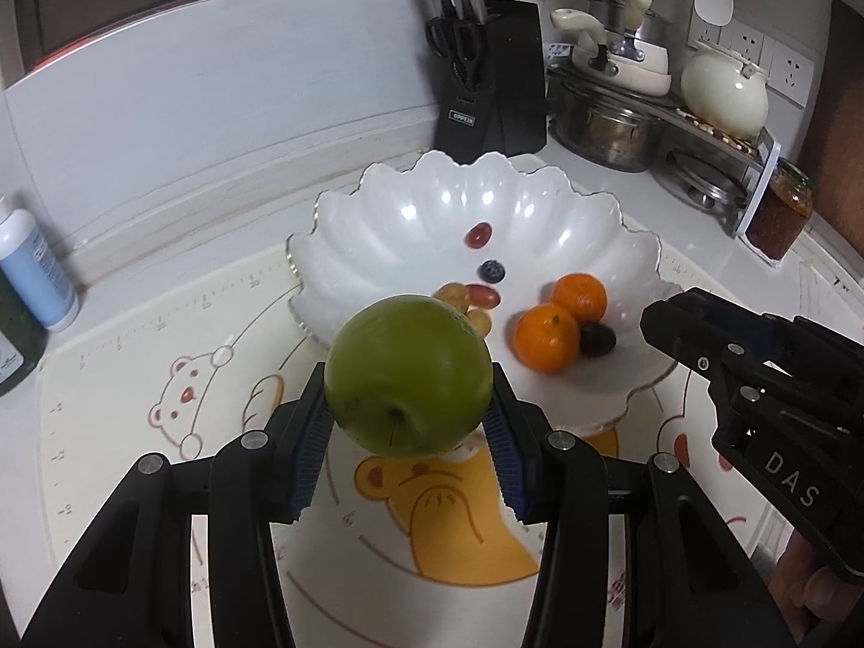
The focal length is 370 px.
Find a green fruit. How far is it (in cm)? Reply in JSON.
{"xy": [406, 366], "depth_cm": 8.6}
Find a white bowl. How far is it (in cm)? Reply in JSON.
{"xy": [386, 239], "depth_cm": 32.5}
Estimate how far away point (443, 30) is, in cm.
35.3
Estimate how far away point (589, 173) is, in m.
0.496
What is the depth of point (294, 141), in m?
0.407
